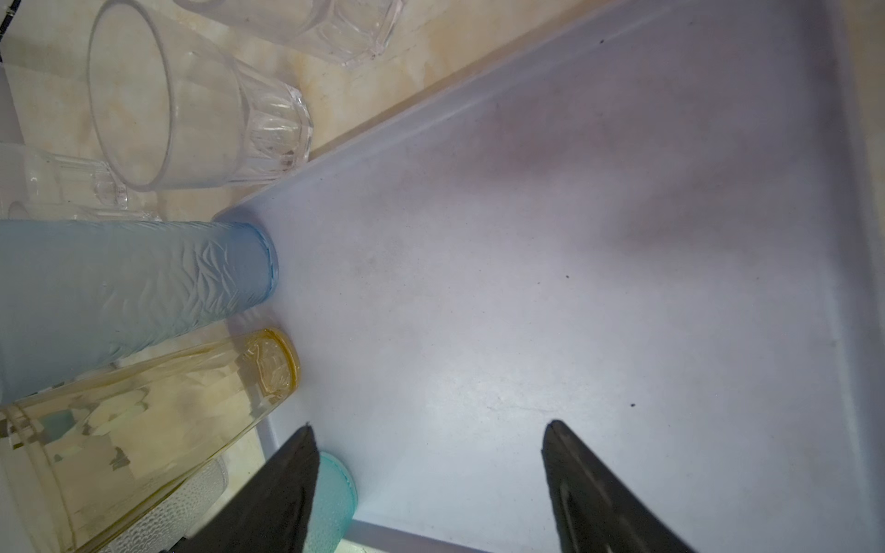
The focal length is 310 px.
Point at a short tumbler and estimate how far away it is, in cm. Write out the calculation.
Position in the image: (198, 123)
Endpoints: (148, 190), (220, 50)
Span in the image = √((220 − 148)² + (190 − 50)²) = 157 px
Real span ≈ 7.7 cm
Distance = focal length × real span / span in the image = 310 × 7.7 / 157 = 15.2 cm
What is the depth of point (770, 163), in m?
0.117
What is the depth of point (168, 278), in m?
0.183
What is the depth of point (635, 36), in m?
0.129
